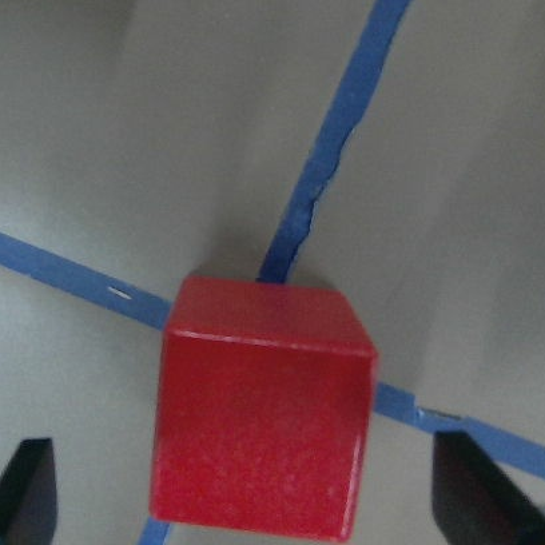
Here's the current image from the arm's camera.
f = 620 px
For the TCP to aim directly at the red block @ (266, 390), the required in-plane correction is 0 centimetres right and 2 centimetres up.
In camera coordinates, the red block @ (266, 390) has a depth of 14 centimetres.
